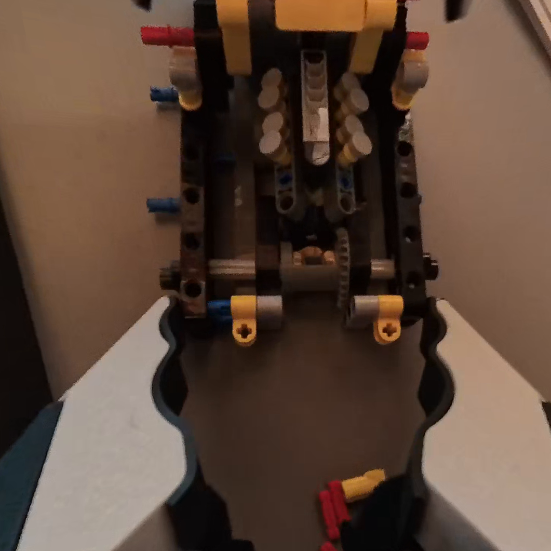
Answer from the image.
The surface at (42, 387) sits 14 centimetres from the camera.
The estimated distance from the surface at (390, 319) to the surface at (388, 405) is 4 centimetres.
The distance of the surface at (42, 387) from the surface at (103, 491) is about 9 centimetres.
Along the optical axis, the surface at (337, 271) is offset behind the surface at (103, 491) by 8 centimetres.
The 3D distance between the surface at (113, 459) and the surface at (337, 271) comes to 9 centimetres.
